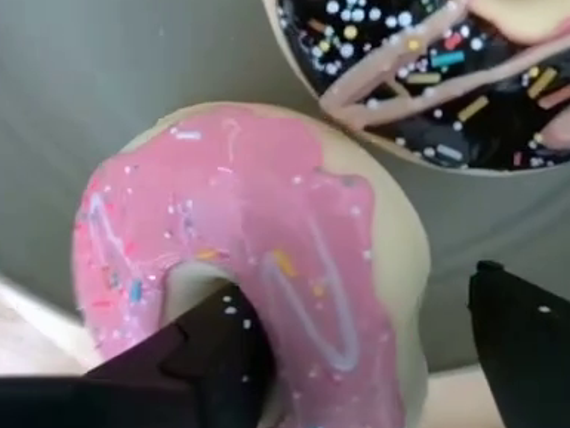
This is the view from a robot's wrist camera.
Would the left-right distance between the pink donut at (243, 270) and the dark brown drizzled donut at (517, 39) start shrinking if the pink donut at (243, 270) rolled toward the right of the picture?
yes

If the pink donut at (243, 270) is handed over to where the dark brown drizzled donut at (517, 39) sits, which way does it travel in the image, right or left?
right

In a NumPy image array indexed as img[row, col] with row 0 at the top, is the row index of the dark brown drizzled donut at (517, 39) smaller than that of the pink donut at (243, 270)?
yes

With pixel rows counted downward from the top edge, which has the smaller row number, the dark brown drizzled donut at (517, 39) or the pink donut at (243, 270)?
the dark brown drizzled donut

